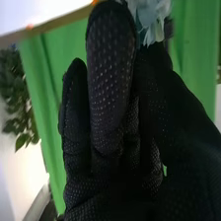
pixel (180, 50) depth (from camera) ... 1062 mm
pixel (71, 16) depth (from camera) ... 270 mm
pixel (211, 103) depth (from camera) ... 1091 mm
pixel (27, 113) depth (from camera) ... 2581 mm
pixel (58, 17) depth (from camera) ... 255 mm
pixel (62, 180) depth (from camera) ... 1346 mm
